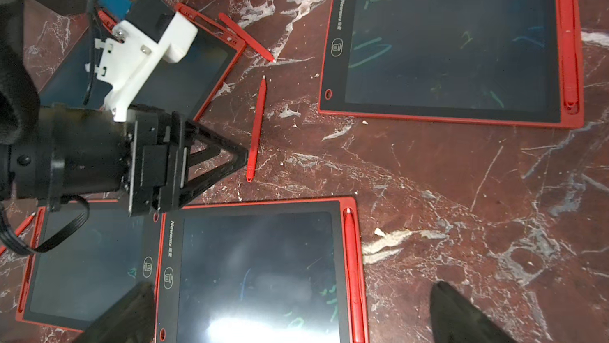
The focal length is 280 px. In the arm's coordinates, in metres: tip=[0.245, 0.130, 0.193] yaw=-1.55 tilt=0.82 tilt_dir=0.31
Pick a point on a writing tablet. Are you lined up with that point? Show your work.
Writing tablet: pixel (454, 49)
Going straight down, the gripper lands at: (349, 258)
Offset right in the picture ≈ 0.113 m
Offset up in the picture ≈ 0.180 m
Picture right, in the arm's axes = (cos(yaw), sin(yaw)) = (cos(-1.55), sin(-1.55)) = (0.021, -1.000)
Picture up, in the arm's axes = (-sin(yaw), cos(yaw)) = (1.000, 0.021)
Move = offset right × picture right + offset up × picture up = 0.113 × (0.021, -1.000) + 0.180 × (1.000, 0.021) = (0.182, -0.109) m
New position = tip + move = (0.245, 0.130) + (0.182, -0.109) = (0.427, 0.021) m
Distance to move = √(0.182² + (-0.109)²) = 0.212 m
Lined up (within 0.02 m)? 0.212 ≥ 0.02, so no
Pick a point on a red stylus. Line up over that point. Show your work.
Red stylus: pixel (262, 89)
Going straight down, the gripper lands at: (349, 258)
Offset right in the picture ≈ -0.091 m
Offset up in the picture ≈ 0.173 m
Picture right, in the arm's axes = (cos(yaw), sin(yaw)) = (cos(-1.55), sin(-1.55)) = (0.021, -1.000)
Picture up, in the arm's axes = (-sin(yaw), cos(yaw)) = (1.000, 0.021)
Move = offset right × picture right + offset up × picture up = -0.091 × (0.021, -1.000) + 0.173 × (1.000, 0.021) = (0.171, 0.095) m
New position = tip + move = (0.245, 0.130) + (0.171, 0.095) = (0.416, 0.225) m
Distance to move = √(0.171² + 0.095²) = 0.196 m
Lined up to begin with (within 0.02 m)? 0.196 ≥ 0.02, so no
